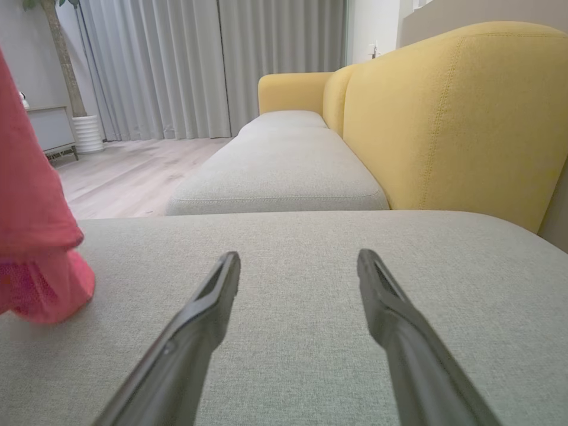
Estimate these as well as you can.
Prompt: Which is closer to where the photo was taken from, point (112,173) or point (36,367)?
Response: Comparing point (112,173) and point (36,367), the smaller distance from the camera belongs to point (36,367).

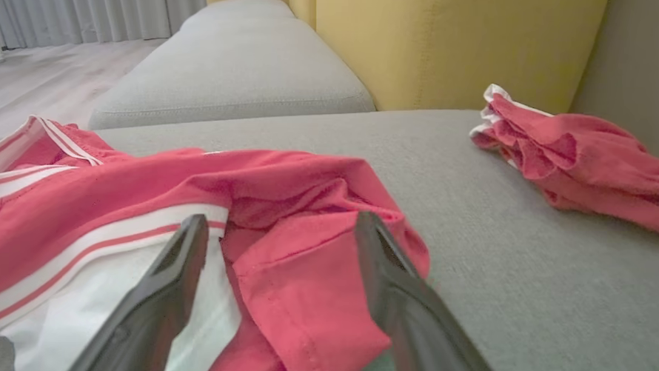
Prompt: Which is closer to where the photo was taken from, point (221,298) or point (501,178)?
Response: Comparing point (221,298) and point (501,178), the smaller distance from the camera belongs to point (221,298).

